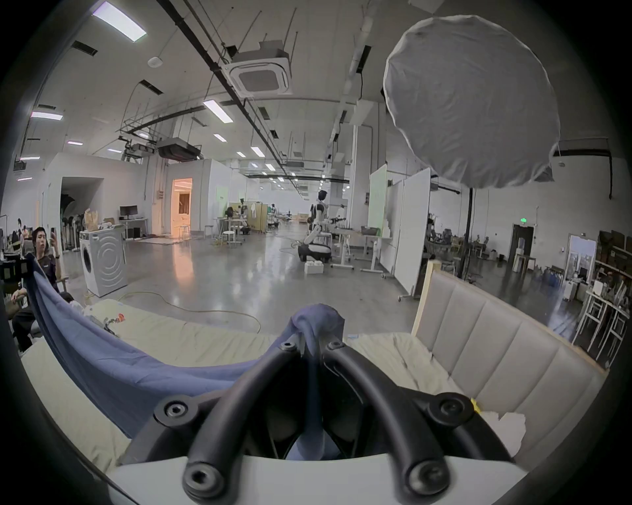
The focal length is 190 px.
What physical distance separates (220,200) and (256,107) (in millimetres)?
3619

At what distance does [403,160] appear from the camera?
5.33 metres

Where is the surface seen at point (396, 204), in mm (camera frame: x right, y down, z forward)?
(1460, -891, 3144)

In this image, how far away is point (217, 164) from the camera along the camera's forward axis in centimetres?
579.2

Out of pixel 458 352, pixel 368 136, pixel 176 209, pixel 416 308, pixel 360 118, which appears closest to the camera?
pixel 458 352

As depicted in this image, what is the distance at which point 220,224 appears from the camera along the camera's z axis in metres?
5.87

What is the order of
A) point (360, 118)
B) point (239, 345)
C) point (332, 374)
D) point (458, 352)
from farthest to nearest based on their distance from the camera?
point (360, 118)
point (239, 345)
point (458, 352)
point (332, 374)

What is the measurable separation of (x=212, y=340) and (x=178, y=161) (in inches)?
307.45

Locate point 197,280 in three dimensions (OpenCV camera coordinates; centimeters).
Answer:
(-180.2, 42.0, 244.0)

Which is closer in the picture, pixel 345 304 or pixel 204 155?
pixel 345 304

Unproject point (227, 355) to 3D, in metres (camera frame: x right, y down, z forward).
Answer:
(-0.352, 0.404, 0.615)

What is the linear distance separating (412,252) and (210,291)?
110.32 inches

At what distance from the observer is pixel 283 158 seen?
6.93 m

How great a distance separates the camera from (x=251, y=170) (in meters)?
6.64

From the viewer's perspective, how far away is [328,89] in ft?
12.48

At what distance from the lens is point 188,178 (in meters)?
5.47

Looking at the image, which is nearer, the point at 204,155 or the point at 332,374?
the point at 332,374

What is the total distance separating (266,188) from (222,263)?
4.07 metres

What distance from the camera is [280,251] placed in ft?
15.48

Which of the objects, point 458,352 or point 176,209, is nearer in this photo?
point 458,352

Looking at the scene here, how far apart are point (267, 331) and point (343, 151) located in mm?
6436

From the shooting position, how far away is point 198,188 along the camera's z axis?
220.27 inches

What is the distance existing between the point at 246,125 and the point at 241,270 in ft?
16.99
